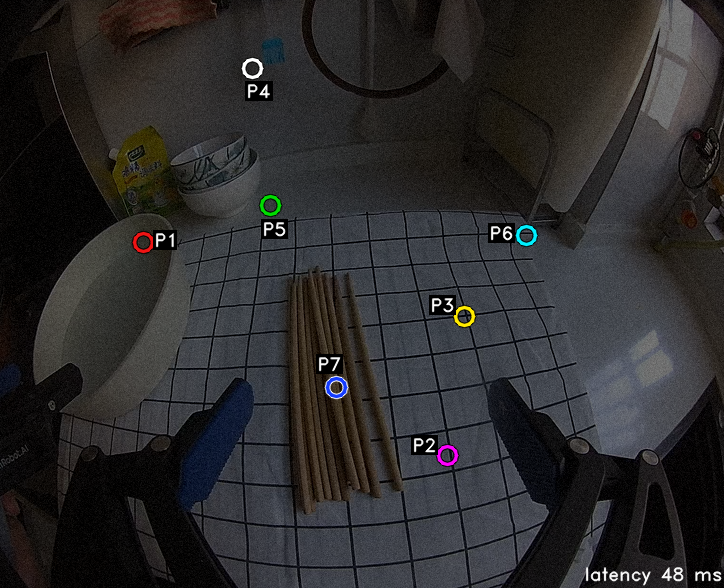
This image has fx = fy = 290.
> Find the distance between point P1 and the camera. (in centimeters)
35.2 centimeters
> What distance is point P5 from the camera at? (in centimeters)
43.6 centimeters
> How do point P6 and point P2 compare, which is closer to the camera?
Point P2
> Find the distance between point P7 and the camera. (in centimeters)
25.8 centimeters
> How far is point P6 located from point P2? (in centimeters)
29.0 centimeters
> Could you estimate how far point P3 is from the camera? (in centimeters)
30.4 centimeters
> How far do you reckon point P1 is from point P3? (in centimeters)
46.1 centimeters
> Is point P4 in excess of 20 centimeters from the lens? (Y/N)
Y
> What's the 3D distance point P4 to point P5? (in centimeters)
23.4 centimeters
